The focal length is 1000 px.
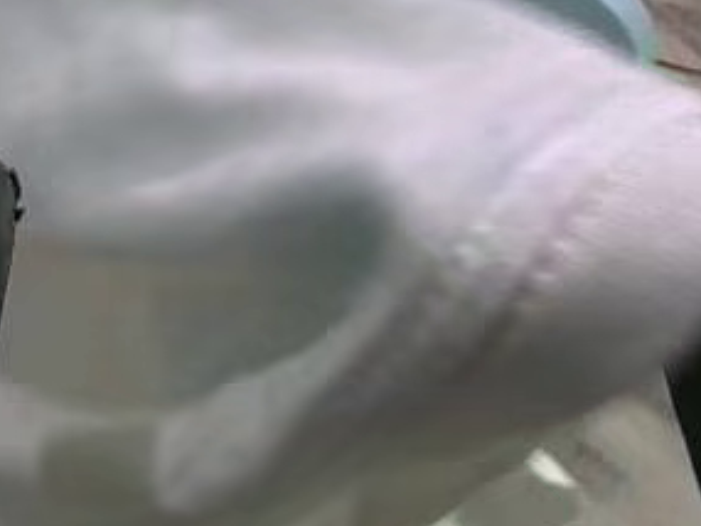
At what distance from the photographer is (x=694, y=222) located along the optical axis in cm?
7.8

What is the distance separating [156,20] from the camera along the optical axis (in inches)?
4.30

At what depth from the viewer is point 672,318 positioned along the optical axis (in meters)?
0.080

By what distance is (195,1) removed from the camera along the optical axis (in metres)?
0.108

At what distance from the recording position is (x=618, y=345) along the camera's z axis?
79 mm

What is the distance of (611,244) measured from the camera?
75mm

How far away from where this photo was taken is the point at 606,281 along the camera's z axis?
7.6cm

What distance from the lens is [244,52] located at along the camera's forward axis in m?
0.103

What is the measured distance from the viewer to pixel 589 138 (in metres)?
0.076
